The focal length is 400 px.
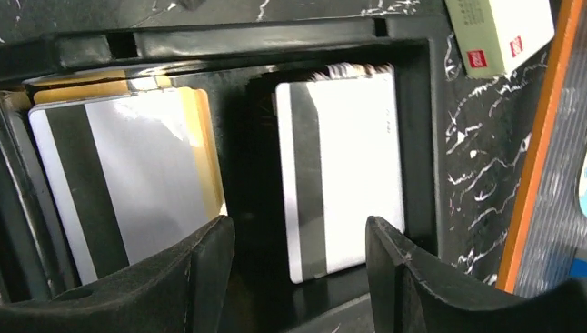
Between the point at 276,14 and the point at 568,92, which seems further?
the point at 568,92

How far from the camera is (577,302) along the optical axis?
0.106ft

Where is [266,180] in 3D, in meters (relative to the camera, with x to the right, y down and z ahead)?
(-0.015, 0.008, 0.220)

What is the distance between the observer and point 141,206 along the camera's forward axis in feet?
0.54

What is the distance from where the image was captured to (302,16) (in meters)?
0.22

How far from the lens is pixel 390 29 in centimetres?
14.8

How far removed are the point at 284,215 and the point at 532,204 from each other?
24.9cm

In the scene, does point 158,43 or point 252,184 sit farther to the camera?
point 252,184

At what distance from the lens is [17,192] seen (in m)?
0.14

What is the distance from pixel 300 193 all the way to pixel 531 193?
0.23m

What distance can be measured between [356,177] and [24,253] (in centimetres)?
12.9

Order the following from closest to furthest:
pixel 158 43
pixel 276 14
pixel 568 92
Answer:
pixel 158 43, pixel 276 14, pixel 568 92

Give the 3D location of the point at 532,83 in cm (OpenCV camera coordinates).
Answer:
(20.1, -7.0, 31.9)

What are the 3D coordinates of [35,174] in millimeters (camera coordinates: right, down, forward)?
(-90, 3, 143)

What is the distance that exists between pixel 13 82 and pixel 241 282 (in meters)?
0.12

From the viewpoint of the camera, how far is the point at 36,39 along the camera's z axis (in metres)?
0.10

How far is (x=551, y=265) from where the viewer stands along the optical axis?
354mm

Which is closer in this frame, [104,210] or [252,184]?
[104,210]

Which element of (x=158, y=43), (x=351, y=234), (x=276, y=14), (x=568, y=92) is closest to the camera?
(x=158, y=43)

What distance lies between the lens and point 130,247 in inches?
6.51

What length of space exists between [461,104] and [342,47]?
0.17 m

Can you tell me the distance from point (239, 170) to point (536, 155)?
0.771 feet

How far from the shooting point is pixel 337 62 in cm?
17.9
